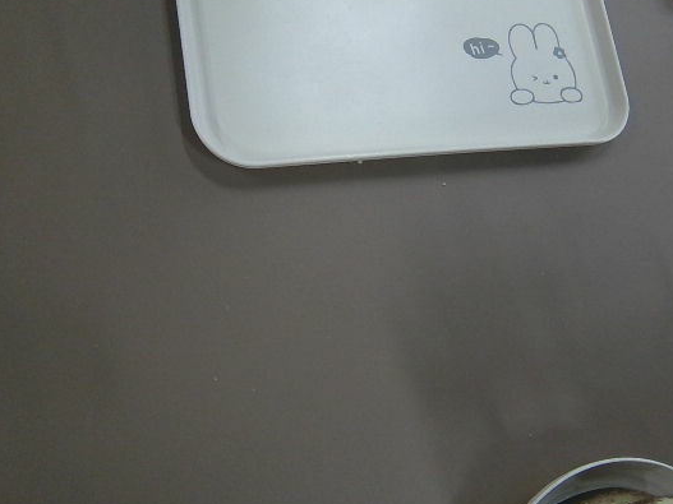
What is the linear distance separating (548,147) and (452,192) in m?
0.084

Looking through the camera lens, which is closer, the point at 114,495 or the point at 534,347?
the point at 114,495

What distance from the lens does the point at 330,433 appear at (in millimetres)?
335

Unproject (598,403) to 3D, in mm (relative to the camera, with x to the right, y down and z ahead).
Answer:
(171, 99, 380)

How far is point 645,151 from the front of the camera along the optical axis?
0.432 metres

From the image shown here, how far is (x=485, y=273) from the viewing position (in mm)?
379

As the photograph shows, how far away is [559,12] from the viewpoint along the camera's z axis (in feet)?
1.436

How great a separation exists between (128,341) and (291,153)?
142 millimetres

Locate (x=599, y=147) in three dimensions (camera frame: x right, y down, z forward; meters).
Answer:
(0.190, -0.076, 0.422)

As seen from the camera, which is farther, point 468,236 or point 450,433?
point 468,236

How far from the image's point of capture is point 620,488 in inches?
14.02

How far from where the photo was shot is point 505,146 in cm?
39.4

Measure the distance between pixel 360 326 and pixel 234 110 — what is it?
0.150 m

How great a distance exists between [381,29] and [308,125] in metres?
0.089

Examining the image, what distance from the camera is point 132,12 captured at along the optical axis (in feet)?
1.175

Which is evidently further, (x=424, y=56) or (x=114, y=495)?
(x=424, y=56)

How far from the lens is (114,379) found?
31.4 cm

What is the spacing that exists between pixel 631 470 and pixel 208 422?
25.5cm

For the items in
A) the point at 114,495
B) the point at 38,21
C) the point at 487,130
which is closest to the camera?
the point at 114,495

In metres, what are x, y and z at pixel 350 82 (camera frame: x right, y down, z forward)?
(0.009, -0.109, 0.383)

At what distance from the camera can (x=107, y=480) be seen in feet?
0.996

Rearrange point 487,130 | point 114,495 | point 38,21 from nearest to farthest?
point 114,495, point 38,21, point 487,130

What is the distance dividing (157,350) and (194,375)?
24 millimetres
